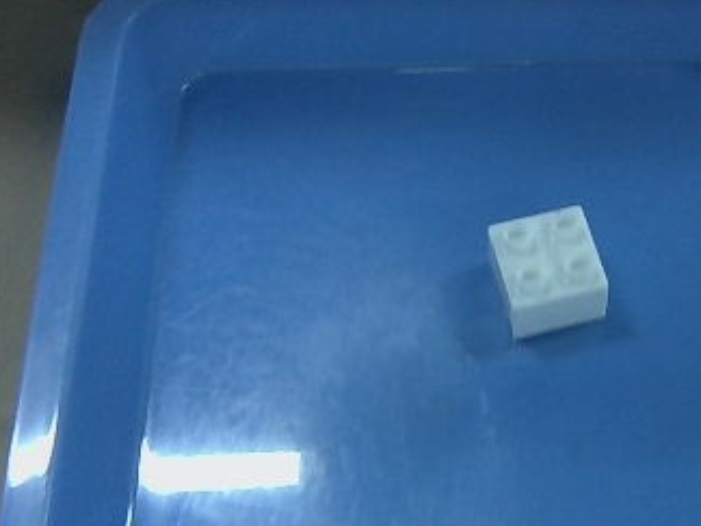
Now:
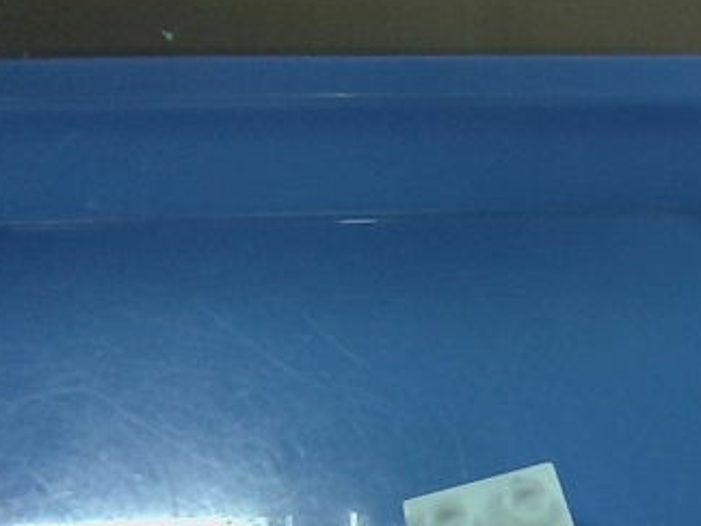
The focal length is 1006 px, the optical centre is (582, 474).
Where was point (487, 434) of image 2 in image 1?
[540, 203]
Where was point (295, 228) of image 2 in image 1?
[411, 76]
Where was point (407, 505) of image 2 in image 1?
[491, 230]
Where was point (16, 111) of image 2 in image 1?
out of view
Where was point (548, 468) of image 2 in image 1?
[578, 210]
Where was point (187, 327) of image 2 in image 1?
[344, 138]
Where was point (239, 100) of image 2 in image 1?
out of view
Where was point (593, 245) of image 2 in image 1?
[612, 87]
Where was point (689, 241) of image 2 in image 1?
[677, 84]
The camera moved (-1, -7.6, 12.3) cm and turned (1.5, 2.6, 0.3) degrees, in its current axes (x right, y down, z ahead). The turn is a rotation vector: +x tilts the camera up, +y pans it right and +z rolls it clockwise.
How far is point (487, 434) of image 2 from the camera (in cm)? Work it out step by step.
Same point in image 1: (540, 203)
Lens distortion: small
Without the rotation = (540, 203) rotated by (-1.5, -2.6, -0.3) degrees = (493, 231)
Shift in y = 231 − 434 = -203 px
Pixels from centre = 231 − 474 = -243 px
Depth = (focal length × move down − pixels from centre × move ahead) ÷ shift = (1006 × (-7.6) − (-243) × 12.3) ÷ (-203) = (-7645.6 − (-2988.9)) ÷ (-203) = -4656.7 ÷ (-203) = 22.9 cm
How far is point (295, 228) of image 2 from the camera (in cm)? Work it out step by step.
Same point in image 1: (411, 76)
Lens distortion: small
Without the rotation = (411, 76) rotated by (-1.5, -2.6, -0.3) degrees = (364, 104)
Shift in y = 104 − 228 = -124 px
Pixels from centre = 104 − 474 = -370 px
Depth = (focal length × move down − pixels from centre × move ahead) ÷ shift = (1006 × (-7.6) − (-370) × 12.3) ÷ (-124) = (-7645.6 − (-4551)) ÷ (-124) = -3094.6 ÷ (-124) = 25.0 cm
